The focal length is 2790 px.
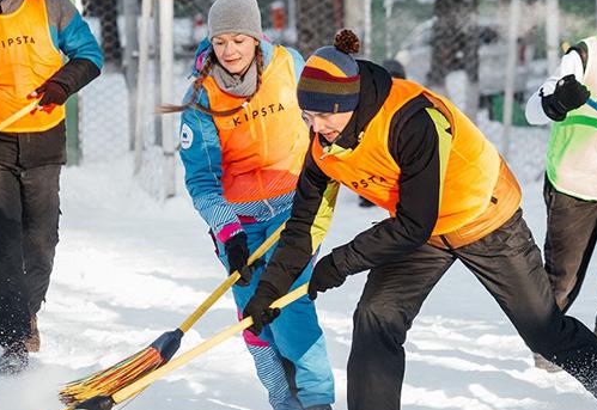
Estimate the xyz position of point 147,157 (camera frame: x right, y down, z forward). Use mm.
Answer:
(-1295, -411, 24017)

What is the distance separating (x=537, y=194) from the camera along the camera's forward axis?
22397 millimetres

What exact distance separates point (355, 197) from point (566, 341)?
45.5 ft

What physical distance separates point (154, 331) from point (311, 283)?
534 centimetres

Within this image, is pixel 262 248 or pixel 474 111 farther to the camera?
pixel 474 111

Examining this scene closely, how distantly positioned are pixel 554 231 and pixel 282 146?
2294mm

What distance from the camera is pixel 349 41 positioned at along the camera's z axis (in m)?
8.63

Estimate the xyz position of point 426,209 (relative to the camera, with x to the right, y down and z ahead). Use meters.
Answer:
(0.39, 0.01, 8.54)

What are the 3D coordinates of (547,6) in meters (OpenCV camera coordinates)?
(2.00, -1.60, 22.38)

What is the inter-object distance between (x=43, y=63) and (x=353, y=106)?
14.1ft

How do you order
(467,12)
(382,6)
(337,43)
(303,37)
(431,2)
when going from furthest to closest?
(431,2)
(467,12)
(303,37)
(382,6)
(337,43)

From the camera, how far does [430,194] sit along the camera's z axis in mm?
8521

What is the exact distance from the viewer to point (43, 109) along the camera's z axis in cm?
1239

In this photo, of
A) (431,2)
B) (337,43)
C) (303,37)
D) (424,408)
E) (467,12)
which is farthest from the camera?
(431,2)

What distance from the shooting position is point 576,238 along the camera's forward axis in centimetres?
1218

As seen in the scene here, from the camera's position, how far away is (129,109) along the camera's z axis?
24489 millimetres

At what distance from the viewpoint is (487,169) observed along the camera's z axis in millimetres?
9132

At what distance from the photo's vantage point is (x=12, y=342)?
12.5 meters

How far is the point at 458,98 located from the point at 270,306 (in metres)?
28.5

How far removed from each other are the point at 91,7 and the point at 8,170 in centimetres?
2511

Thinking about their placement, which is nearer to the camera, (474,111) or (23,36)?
(23,36)

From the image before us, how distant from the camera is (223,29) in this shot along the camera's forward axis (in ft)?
32.2

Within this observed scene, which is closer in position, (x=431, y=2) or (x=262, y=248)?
(x=262, y=248)
